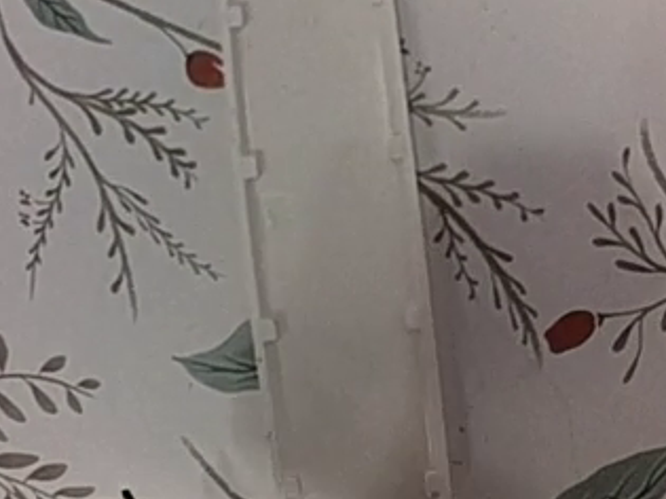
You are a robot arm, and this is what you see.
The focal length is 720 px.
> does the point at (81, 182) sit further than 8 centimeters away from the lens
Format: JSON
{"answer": true}
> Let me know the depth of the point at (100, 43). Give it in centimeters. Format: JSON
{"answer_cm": 12.2}
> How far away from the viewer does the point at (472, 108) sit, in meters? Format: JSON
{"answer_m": 0.110}
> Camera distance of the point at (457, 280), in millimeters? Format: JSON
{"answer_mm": 112}
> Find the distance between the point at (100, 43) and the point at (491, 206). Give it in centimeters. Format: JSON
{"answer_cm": 7.4}
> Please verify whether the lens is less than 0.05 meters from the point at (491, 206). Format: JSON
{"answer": false}
